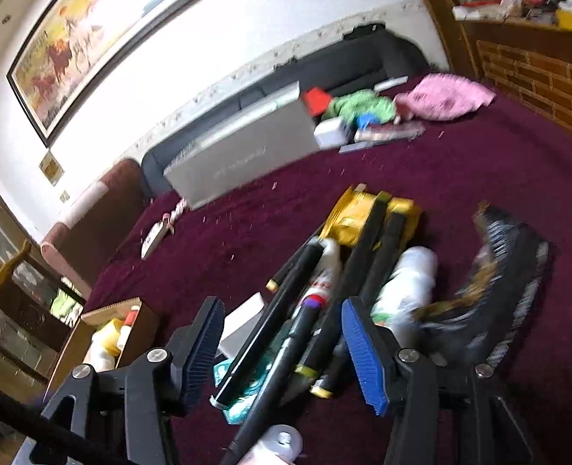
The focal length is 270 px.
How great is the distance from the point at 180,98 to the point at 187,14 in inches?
22.80

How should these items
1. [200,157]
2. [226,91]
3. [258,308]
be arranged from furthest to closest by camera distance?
[226,91] → [200,157] → [258,308]

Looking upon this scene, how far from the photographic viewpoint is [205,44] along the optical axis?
131.0 cm

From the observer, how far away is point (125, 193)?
1.557 meters

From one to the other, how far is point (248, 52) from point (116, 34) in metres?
0.946

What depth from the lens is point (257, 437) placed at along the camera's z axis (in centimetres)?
13.6

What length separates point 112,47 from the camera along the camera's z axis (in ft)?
3.985

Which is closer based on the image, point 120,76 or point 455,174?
point 455,174

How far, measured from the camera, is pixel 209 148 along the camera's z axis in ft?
1.440

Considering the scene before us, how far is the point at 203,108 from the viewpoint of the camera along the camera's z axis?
1.570 metres

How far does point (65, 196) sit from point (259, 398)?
2.773 metres

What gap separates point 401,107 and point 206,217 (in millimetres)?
373

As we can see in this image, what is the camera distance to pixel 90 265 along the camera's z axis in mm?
1186

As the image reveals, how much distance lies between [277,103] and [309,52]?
1139mm

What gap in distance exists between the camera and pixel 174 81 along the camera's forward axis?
1.442 m

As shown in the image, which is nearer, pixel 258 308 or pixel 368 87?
pixel 258 308

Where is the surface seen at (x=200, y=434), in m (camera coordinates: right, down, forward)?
(-0.068, 0.163, 0.166)

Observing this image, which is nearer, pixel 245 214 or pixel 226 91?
pixel 245 214

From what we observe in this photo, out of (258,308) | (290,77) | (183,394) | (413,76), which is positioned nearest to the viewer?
(183,394)

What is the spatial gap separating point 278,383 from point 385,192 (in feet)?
0.733

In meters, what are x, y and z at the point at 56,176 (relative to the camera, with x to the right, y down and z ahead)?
(-2.117, -0.526, 1.793)

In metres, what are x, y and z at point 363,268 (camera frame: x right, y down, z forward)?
(0.054, 0.025, 0.180)

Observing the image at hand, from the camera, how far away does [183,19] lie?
3.891ft
